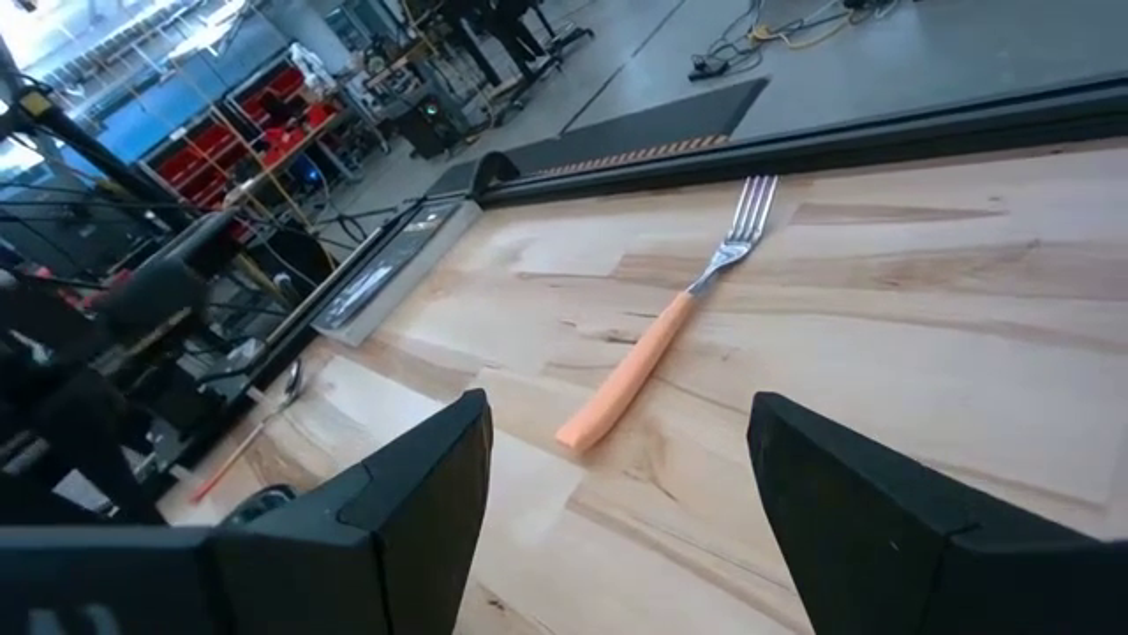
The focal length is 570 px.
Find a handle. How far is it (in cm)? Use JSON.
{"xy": [589, 424], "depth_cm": 29.0}
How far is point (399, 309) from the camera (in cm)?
60.6
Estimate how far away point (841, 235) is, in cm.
30.0
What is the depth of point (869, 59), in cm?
231.5
